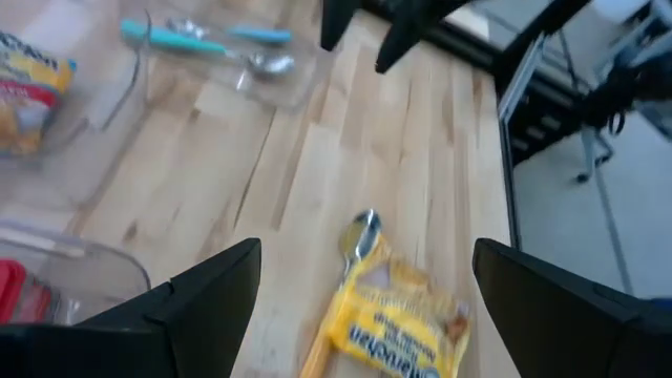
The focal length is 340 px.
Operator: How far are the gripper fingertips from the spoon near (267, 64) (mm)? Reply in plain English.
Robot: roughly 397 mm
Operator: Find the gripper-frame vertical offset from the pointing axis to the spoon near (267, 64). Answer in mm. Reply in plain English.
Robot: It's 61 mm up.
